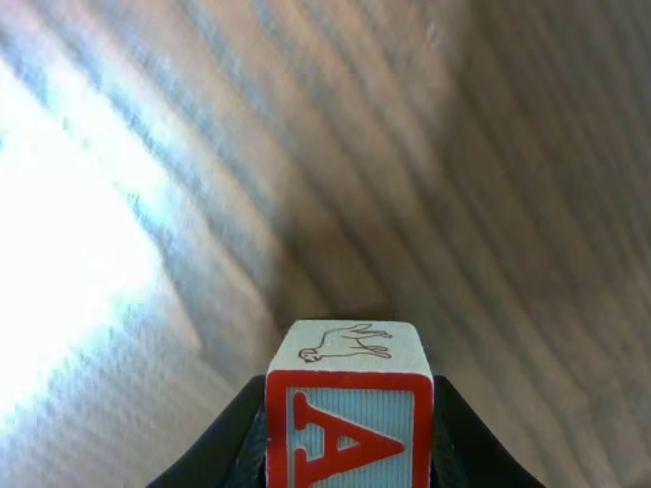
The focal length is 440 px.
**Question:** What's the z-distance of point (533,35) from the camera? No need to be exact.
**Answer:** around 4 inches

**Question:** How far away does point (130,259) sit from the point where this was shot? No need to be exact.
**Answer:** around 4 inches

**Question:** How far does point (133,296) lie from the point of view of this shot? No need to be exact.
**Answer:** around 4 inches

**Question:** Estimate depth: point (384,285). No need to be exact.
**Answer:** around 4 inches

**Question:** Along the viewing direction, how far away is point (647,64)? No need to be exact.
**Answer:** around 4 inches

**Question:** I want to know how far point (640,246) is from the camera. No need to be exact.
**Answer:** around 4 inches

**Question:** distance camera point (650,239)
No need to be exact.
**Answer:** around 4 inches

